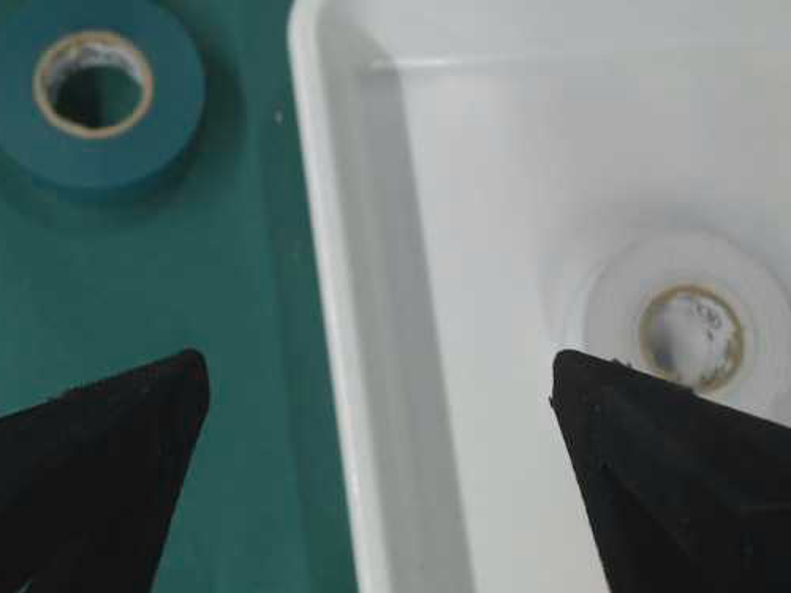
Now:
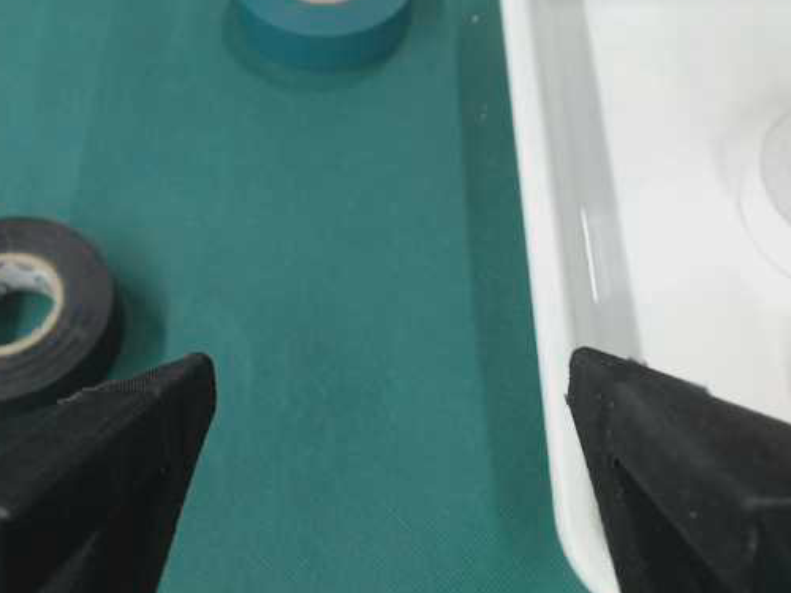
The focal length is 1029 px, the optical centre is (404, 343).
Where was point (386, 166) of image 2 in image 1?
[193, 334]
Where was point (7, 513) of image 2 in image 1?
on the gripper
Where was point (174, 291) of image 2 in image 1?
out of view
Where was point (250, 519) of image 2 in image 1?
out of view
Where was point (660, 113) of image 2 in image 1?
[485, 235]
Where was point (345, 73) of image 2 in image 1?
[135, 207]
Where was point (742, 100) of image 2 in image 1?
[572, 208]
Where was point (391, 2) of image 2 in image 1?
[179, 128]
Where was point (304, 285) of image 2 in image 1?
hidden
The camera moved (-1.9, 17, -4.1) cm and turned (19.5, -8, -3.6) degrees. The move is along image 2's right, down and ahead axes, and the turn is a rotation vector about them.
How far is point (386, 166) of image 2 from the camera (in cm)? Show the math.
In image 1: (193, 334)
Lens distortion: small
With the camera's turn undone = (193, 334) rotated by (-19.5, 8, 3.6) degrees = (323, 685)
Parallax in y = 685 - 166 = 519 px
Pixels from centre = 685 - 343 = 342 px
Depth = (focal length × move down - pixels from centre × move ahead) / parallax = (1029 × 17 - 342 × (-4.1)) / 519 = (17493 - (-1402.2)) / 519 = 18895.2 / 519 = 36.4 cm
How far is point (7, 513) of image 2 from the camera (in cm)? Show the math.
In image 1: it moves with the camera, so can't triangulate
Depth ≈ 9.2 cm
